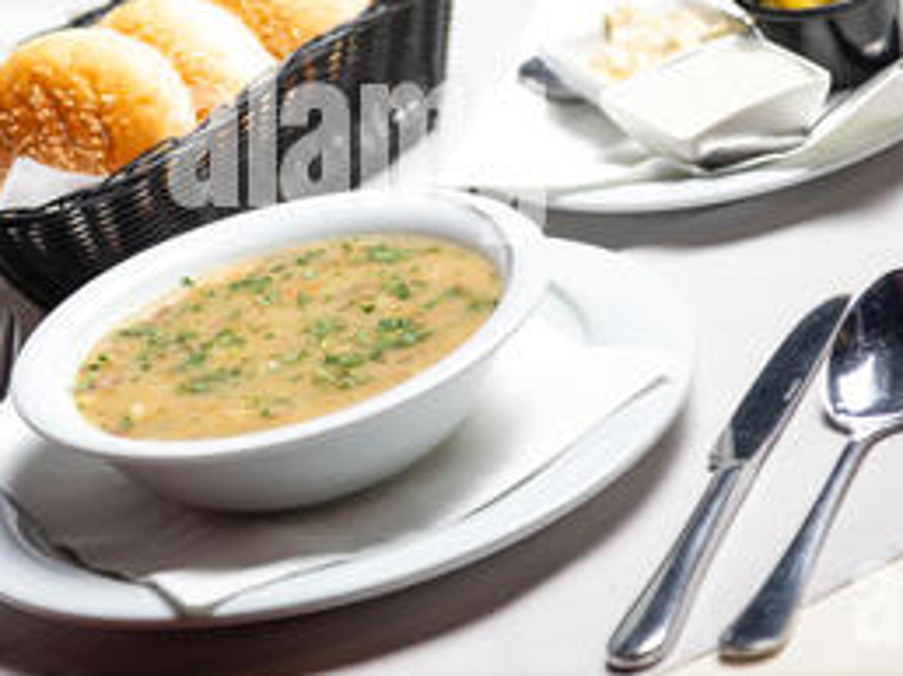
Which is the more faraway one, the metal spoon at <862, 411> or the black wicker bread basket at <239, 127>?
Answer: That's the black wicker bread basket.
Guess the length of the white plate under bowl at <397, 565>.
Answer: Best guess, 23.4 cm.
what depth is the white plate under bowl at <397, 565> at
Answer: I'd say 89.8 cm.
